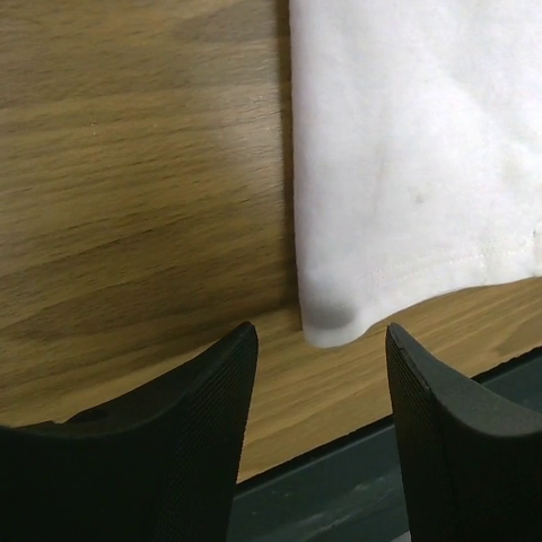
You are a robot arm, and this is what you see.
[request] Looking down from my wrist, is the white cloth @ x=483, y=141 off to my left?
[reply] no
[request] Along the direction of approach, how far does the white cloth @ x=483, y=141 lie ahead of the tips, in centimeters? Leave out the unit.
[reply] 5.7
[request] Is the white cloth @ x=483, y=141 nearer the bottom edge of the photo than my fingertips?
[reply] no
